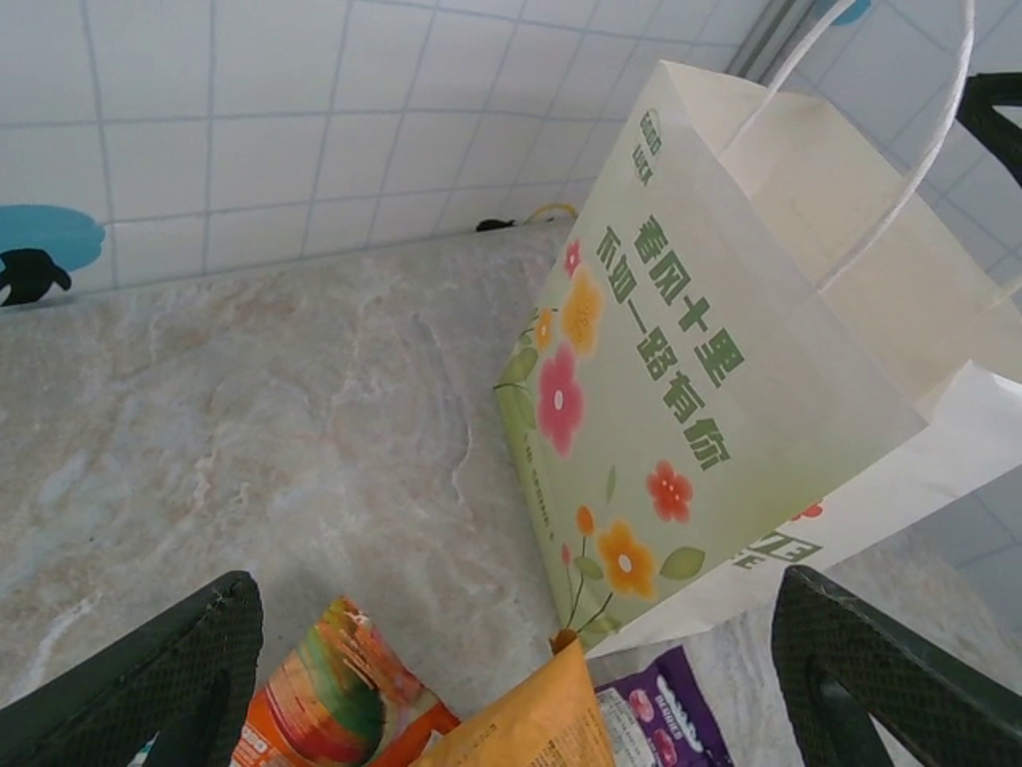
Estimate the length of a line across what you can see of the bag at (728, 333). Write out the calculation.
Actual span ≈ 23.1 cm
Edge pixels: (629, 120), (833, 559)
Span in pixels = √((833 - 629)² + (559 - 120)²) = 484 px
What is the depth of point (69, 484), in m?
0.339
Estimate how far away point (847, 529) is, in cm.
26.1
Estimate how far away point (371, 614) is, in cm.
35.6
